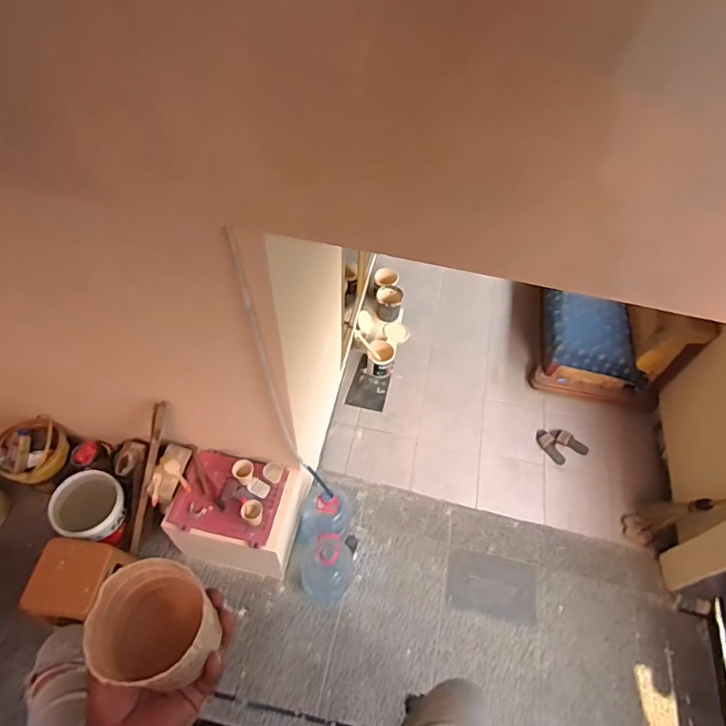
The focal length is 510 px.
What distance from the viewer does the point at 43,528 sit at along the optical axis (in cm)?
230.4

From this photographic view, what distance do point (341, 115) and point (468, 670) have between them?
97.06 inches

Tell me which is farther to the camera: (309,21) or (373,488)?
(373,488)

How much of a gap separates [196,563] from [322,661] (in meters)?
0.716

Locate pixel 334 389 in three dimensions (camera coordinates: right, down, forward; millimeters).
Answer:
(-159, 150, 2874)

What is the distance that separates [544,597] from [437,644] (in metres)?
0.594

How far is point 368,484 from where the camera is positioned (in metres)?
2.882

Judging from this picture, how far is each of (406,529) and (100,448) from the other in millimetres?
1537

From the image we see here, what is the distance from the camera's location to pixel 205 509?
6.972ft

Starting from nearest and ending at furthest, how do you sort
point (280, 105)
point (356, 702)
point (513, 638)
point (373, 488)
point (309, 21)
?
point (309, 21), point (280, 105), point (356, 702), point (513, 638), point (373, 488)

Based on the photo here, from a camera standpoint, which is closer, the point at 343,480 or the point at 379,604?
the point at 379,604

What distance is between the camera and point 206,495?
2.147 metres

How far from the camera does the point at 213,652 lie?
454 mm

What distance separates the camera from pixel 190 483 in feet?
7.000

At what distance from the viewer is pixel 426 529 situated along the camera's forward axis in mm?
2647

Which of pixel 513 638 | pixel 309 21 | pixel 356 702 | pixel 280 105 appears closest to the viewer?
pixel 309 21

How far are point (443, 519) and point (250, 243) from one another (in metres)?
1.922

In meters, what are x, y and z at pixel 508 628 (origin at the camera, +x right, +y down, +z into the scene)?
(0.684, 1.250, 2.390)

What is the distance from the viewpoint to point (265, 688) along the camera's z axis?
2.120m

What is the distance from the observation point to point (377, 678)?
7.230ft

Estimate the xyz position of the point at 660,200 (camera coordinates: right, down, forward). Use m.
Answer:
(0.225, -0.122, 0.384)

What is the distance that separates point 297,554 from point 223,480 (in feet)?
1.799

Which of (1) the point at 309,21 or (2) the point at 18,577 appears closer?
(1) the point at 309,21
